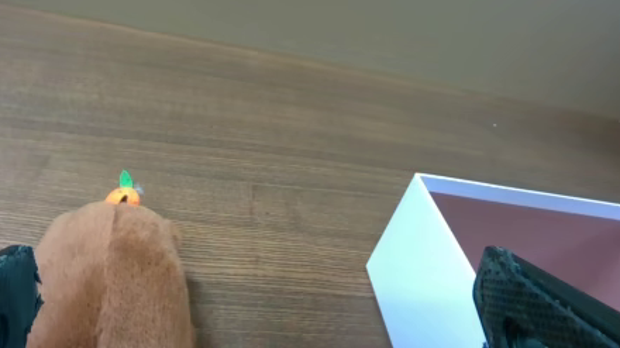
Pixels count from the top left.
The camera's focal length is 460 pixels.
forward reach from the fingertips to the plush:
5.5 cm.
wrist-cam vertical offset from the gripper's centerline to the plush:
Down 8.2 cm.
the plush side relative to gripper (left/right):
Left.
